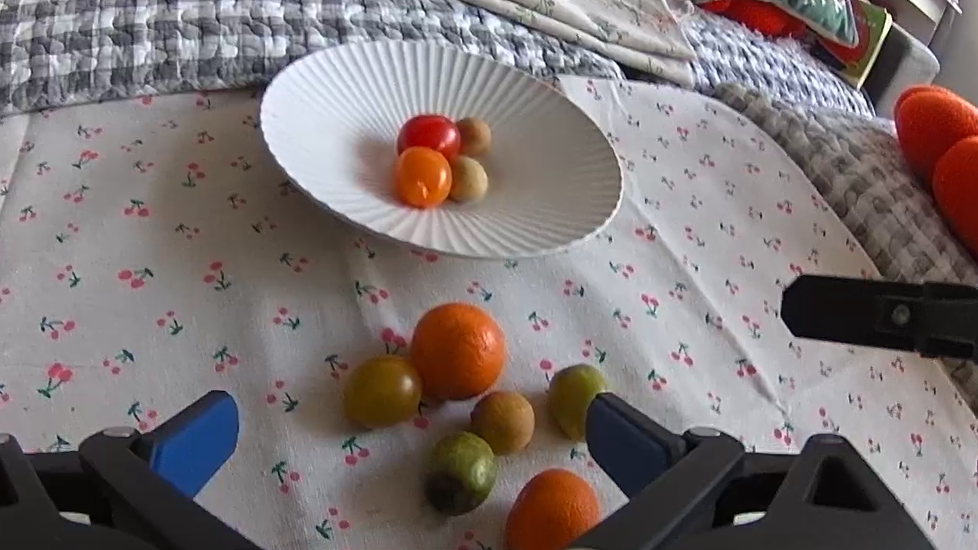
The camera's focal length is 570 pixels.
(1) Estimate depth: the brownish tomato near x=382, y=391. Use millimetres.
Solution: Roughly 220 millimetres.
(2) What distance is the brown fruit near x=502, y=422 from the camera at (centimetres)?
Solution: Roughly 22.1 centimetres.
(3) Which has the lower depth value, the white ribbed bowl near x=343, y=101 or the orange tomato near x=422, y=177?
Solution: The orange tomato.
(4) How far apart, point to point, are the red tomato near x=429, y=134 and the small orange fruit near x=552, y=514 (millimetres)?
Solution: Roughly 226 millimetres.
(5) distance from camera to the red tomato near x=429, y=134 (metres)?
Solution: Roughly 0.332 metres.
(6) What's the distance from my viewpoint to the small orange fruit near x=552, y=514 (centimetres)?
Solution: Roughly 17.8 centimetres.
